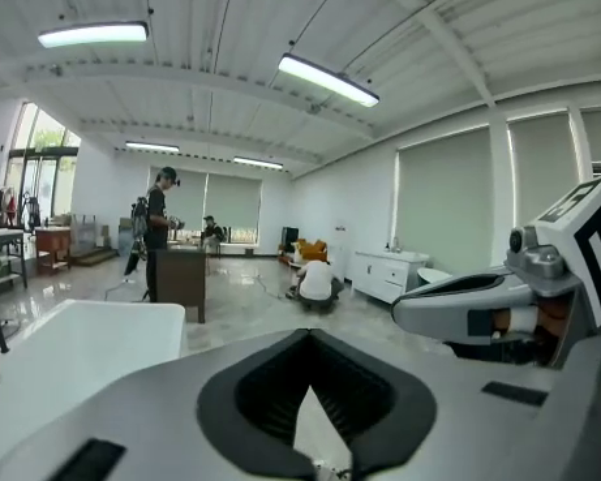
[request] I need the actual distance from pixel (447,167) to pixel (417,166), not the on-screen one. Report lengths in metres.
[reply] 0.466 metres
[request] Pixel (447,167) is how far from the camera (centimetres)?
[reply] 207.8 centimetres
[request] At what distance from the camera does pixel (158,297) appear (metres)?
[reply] 1.533 metres
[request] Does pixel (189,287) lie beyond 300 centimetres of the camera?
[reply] no
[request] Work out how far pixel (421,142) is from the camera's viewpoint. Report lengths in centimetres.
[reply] 235.5 centimetres
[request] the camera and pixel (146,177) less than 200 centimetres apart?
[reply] no
